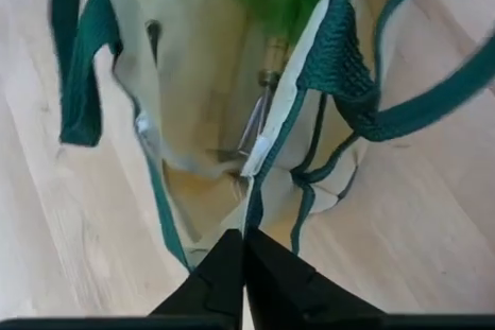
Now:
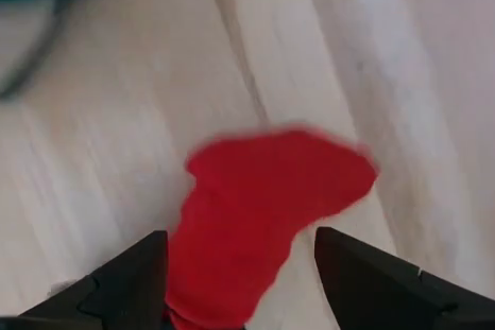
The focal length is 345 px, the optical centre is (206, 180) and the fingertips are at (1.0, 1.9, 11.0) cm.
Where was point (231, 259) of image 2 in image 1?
out of view
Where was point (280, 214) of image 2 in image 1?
out of view
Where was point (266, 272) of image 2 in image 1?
out of view
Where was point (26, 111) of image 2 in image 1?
[342, 217]
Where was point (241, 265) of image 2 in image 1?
out of view
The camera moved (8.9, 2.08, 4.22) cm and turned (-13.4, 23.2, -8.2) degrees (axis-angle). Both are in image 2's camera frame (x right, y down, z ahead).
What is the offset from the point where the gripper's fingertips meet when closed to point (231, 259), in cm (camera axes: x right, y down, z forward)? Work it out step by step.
In image 1: out of view, so can't triangulate
Depth by eye ≈ 14.0 cm
Right of the camera = (x − centre x) × depth ÷ focal length = (231 − 206) × 14.0 ÷ 345 = 1.0 cm
Down from the camera = (y − centre y) × depth ÷ focal length = (259 − 180) × 14.0 ÷ 345 = 3.2 cm
From the fingertips = (right, down, depth) − fingertips = (1.0, 3.2, 14.0) − (1.0, 1.9, 11.0) = (0.0, 1.3, 3.0) cm
Between the fingers? no
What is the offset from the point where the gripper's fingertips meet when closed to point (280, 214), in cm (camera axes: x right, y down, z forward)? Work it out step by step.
In image 1: out of view, so can't triangulate
Depth by eye ≈ 13.8 cm
Right of the camera = (x − centre x) × depth ÷ focal length = (280 − 206) × 13.8 ÷ 345 = 3.0 cm
Down from the camera = (y − centre y) × depth ÷ focal length = (214 − 180) × 13.8 ÷ 345 = 1.4 cm
From the fingertips = (right, down, depth) − fingertips = (3.0, 1.4, 13.8) − (1.0, 1.9, 11.0) = (2.0, -0.5, 2.8) cm
Between the fingers? no
